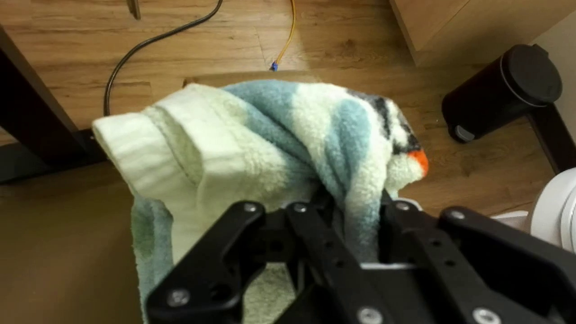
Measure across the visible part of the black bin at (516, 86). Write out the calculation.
Real size ≈ 19.2 cm
Edges: (488, 65), (511, 120)
Size in the image = √((511 − 488)² + (120 − 65)²) = 60 px
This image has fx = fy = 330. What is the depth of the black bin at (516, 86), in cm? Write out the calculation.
Depth = focal length × real size / size in the image = 330 × 19.2 / 60 = 105.6 cm
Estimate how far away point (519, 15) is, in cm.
109.8
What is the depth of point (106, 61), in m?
0.894
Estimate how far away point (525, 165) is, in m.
1.261
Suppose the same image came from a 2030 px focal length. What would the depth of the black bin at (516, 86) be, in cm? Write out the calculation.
Depth = focal length × real size / size in the image = 2030 × 19.2 / 60 = 649.6 cm
